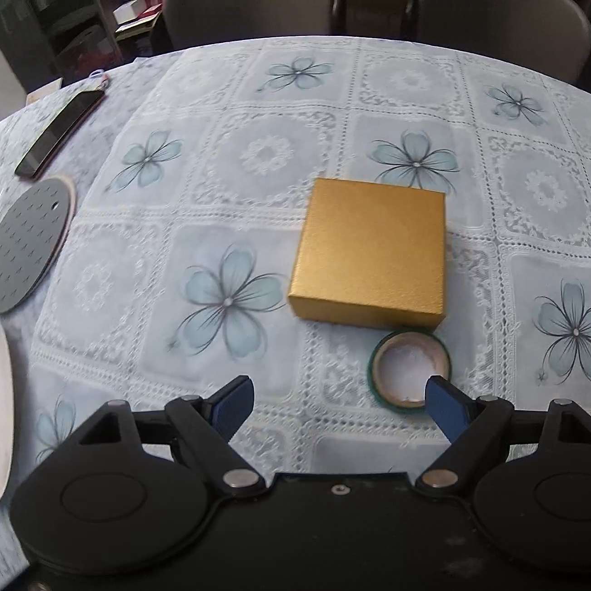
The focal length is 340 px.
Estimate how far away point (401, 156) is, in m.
0.259
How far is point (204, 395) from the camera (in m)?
0.192
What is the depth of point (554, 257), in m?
0.227
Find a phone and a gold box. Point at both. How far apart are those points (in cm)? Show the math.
Phone: pixel (85, 101), depth ≈ 30.3 cm
Gold box: pixel (370, 257), depth ≈ 18.5 cm
Gap in the image plane ≈ 44.4 cm
Depth gap = 30.3 - 18.5 = 11.8 cm
Straight-line distance = sqrt(gap in the image plane^2 + depth gap^2) = sqrt(44.4^2 + 11.8^2) = 45.9 cm
